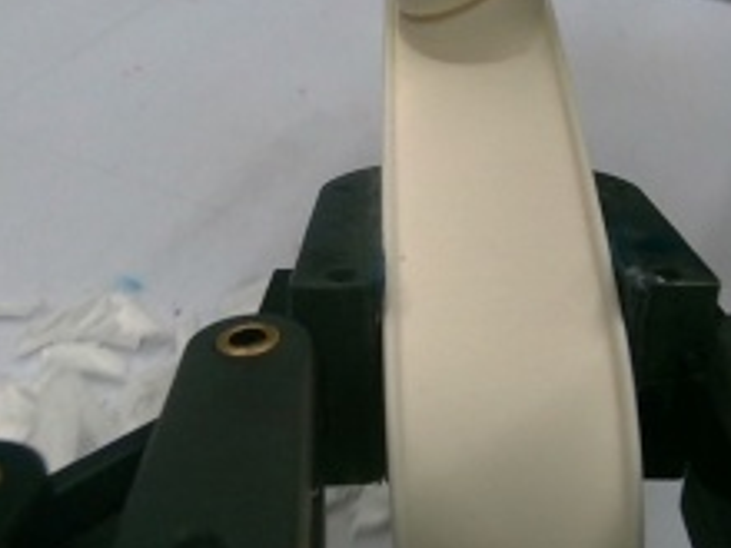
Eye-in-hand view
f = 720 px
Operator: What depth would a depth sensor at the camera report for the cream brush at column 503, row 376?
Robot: About 8.0 cm.
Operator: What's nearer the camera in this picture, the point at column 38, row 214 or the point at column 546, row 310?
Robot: The point at column 546, row 310 is closest.
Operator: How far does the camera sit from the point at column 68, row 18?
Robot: Roughly 38.6 cm from the viewpoint.
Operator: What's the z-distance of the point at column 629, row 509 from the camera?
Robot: The depth is 7.3 cm.
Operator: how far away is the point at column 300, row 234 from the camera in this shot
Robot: Looks like 27.7 cm.
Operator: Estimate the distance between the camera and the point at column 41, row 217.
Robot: 28.5 cm from the camera.
